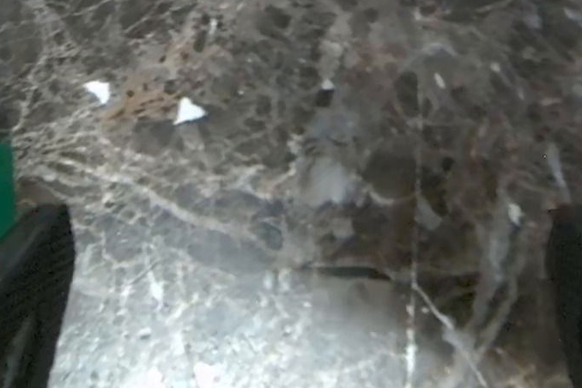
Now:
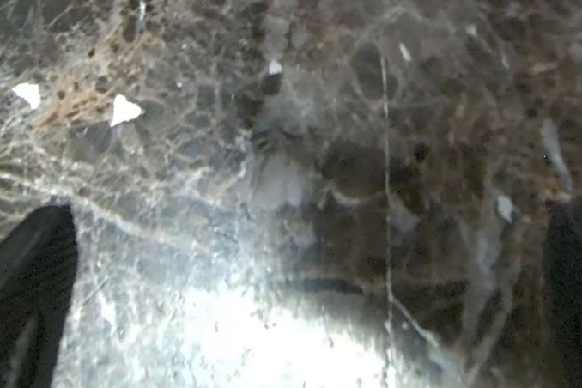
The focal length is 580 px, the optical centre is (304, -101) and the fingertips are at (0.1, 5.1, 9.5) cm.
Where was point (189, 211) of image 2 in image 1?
[240, 202]
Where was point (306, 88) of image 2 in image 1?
[353, 104]
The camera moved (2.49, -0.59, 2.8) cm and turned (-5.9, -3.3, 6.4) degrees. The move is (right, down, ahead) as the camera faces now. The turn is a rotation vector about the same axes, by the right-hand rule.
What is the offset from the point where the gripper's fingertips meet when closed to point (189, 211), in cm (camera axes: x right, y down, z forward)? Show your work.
Match in image 1: (240, 202)
Lens distortion: small
With the camera's turn undone = (240, 202) rotated by (5.9, 3.3, -6.4) degrees = (305, 132)
Shift in x = 305 - 189 = 116 px
Pixels from centre = 305 - 304 = 1 px
Depth = (focal length × move right - pixels from centre × move ahead) / shift = (580 × 2.49 - 1 × 2.8) / 116 = (1444.2 - 2.8) / 116 = 1441.4 / 116 = 12.4 cm
Right of the camera ≈ -2.5 cm
Down from the camera ≈ 6.2 cm
Offset = (right, down, depth) - fingertips = (-2.5, 6.2, 12.4) - (0.1, 5.1, 9.5) = (-2.6, 1.1, 2.9) cm
Would the fingertips close on that exact spot? no
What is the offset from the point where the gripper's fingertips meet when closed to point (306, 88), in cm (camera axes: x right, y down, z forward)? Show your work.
Match in image 1: (353, 104)
Lens distortion: small
With the camera's turn undone = (353, 104) rotated by (5.9, 3.3, -6.4) degrees = (404, 32)
Shift in x = 404 - 306 = 98 px
Pixels from centre = 404 - 304 = 100 px
Depth = (focal length × move right - pixels from centre × move ahead) / shift = (580 × 2.49 - 100 × 2.8) / 98 = (1444.2 - 280) / 98 = 1164.2 / 98 = 11.9 cm
Right of the camera ≈ 0.1 cm
Down from the camera ≈ 3.6 cm
Offset = (right, down, depth) - fingertips = (0.1, 3.6, 11.9) - (0.1, 5.1, 9.5) = (0.0, -1.5, 2.4) cm
Would the fingertips close on that exact spot? no
